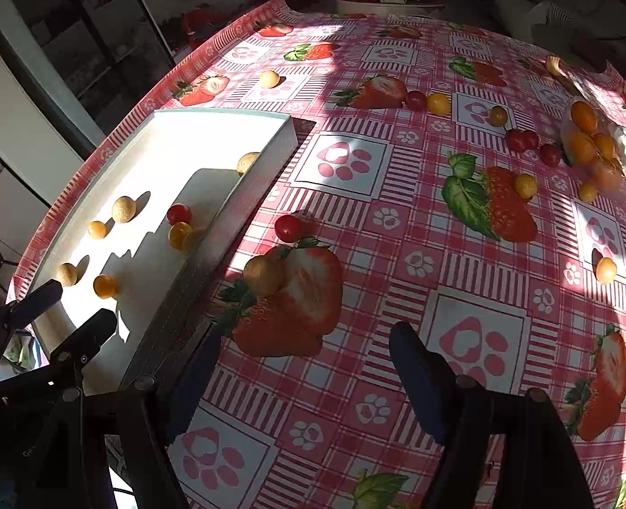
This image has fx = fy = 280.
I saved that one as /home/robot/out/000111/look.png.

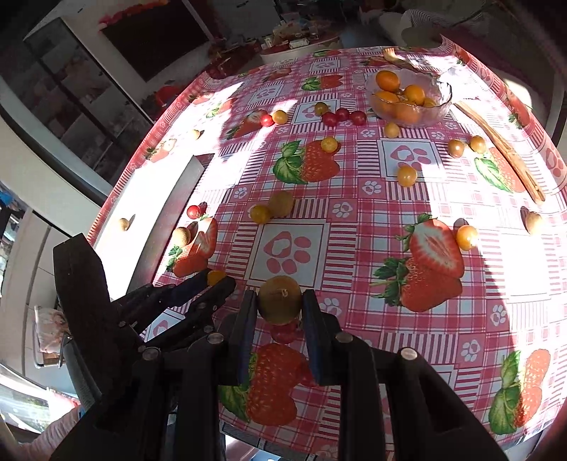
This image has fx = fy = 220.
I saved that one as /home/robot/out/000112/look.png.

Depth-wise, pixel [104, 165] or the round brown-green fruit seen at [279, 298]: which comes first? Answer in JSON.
{"estimate": "round brown-green fruit seen at [279, 298]"}

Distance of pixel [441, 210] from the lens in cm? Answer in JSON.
{"estimate_cm": 16.1}

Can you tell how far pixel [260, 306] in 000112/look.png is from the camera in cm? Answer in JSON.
{"estimate_cm": 11.6}

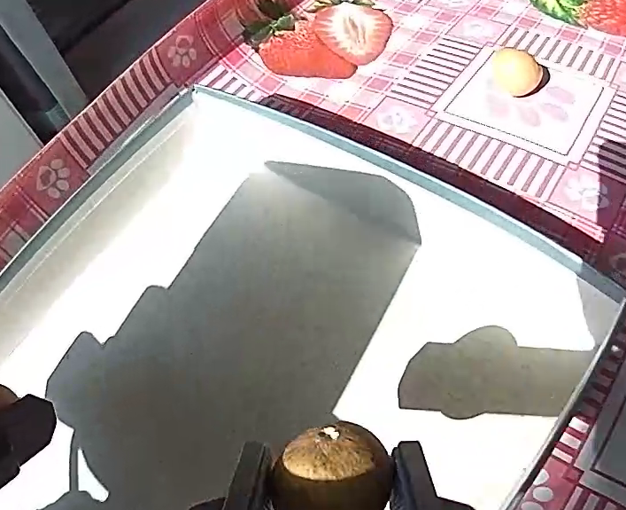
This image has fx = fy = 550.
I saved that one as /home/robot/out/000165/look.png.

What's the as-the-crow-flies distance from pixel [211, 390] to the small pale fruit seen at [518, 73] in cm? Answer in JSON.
{"estimate_cm": 19.8}

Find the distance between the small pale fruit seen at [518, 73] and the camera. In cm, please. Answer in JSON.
{"estimate_cm": 23.8}

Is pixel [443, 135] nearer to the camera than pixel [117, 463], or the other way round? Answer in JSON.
{"estimate": "pixel [117, 463]"}

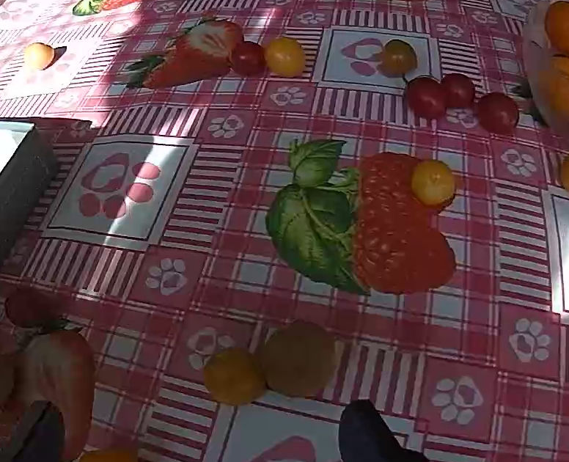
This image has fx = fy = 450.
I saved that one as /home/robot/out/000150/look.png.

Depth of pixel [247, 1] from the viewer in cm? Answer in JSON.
{"estimate_cm": 32.0}

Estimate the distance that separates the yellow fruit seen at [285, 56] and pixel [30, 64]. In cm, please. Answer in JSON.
{"estimate_cm": 21.3}

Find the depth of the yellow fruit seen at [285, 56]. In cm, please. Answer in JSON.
{"estimate_cm": 24.5}

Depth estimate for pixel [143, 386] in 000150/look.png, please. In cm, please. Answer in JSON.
{"estimate_cm": 16.3}

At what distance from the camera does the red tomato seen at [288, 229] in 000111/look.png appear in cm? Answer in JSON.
{"estimate_cm": 18.2}

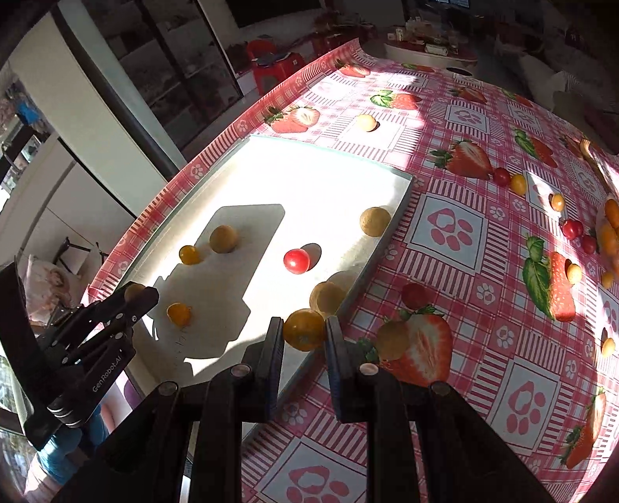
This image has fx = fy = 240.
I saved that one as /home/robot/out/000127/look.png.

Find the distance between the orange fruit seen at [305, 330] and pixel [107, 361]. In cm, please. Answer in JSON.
{"estimate_cm": 12.7}

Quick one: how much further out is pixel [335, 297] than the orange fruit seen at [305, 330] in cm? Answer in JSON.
{"estimate_cm": 4.9}

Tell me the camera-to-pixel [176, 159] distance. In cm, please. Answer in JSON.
{"estimate_cm": 117.3}

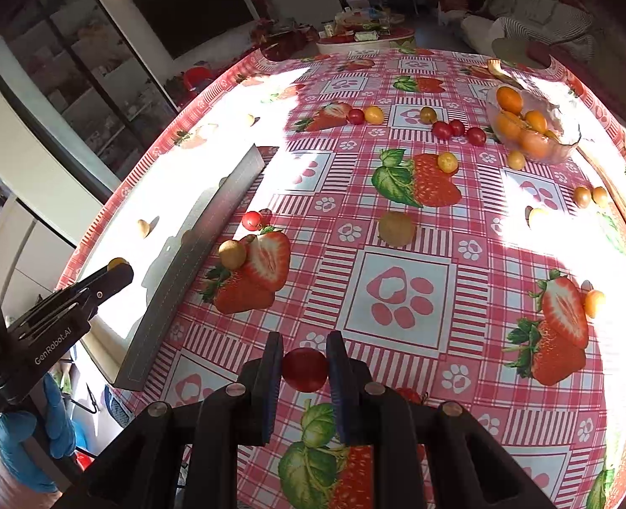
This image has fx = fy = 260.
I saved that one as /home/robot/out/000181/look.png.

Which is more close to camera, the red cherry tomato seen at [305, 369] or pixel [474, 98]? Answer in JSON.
{"estimate": "red cherry tomato seen at [305, 369]"}

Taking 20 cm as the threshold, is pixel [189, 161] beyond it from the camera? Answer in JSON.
{"estimate": true}

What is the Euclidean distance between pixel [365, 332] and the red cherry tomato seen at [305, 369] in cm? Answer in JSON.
{"estimate_cm": 6.6}

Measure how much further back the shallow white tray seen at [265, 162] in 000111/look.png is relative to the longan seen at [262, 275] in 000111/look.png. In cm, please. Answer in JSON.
{"estimate_cm": 3.7}

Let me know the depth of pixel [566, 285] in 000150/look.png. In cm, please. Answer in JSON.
{"estimate_cm": 16.8}

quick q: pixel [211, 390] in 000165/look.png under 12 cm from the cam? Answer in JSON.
{"estimate": false}

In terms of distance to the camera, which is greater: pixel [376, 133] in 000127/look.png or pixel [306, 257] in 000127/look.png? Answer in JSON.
{"estimate": "pixel [376, 133] in 000127/look.png"}

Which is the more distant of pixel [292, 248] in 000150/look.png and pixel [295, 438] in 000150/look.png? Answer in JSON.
{"estimate": "pixel [292, 248] in 000150/look.png"}

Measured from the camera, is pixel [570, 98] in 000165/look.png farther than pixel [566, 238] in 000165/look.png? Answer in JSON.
{"estimate": true}

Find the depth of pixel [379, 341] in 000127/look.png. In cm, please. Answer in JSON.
{"estimate_cm": 14.7}

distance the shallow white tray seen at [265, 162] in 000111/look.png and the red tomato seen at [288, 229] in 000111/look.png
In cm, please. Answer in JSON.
{"estimate_cm": 6.0}

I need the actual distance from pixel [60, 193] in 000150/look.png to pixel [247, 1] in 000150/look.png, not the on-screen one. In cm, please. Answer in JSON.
{"estimate_cm": 20.7}

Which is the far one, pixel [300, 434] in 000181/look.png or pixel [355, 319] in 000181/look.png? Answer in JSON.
{"estimate": "pixel [355, 319] in 000181/look.png"}

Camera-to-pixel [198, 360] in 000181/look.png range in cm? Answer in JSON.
{"estimate_cm": 18.2}

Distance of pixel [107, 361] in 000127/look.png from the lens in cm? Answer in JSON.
{"estimate_cm": 9.7}

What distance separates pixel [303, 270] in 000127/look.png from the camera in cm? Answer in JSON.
{"estimate_cm": 18.9}

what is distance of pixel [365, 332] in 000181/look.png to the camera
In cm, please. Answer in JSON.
{"estimate_cm": 16.1}

